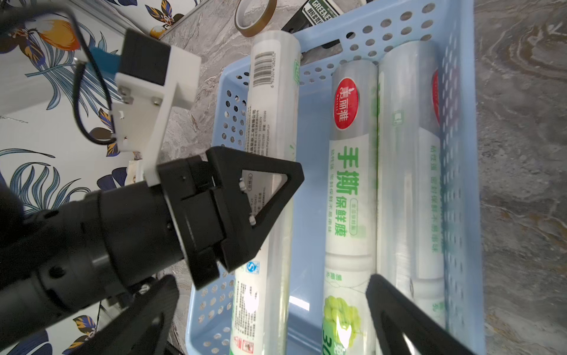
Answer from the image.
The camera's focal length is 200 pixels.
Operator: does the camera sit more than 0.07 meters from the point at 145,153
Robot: Yes.
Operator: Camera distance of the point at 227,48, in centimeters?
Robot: Around 43.0 centimeters.
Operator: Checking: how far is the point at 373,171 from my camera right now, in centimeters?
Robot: 19.0 centimeters from the camera.
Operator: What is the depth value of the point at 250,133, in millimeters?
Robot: It's roughly 169 millimeters from the lens.
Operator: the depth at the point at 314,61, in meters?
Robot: Depth: 0.236 meters.
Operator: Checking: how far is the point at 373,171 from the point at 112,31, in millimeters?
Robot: Estimated: 877 millimeters.
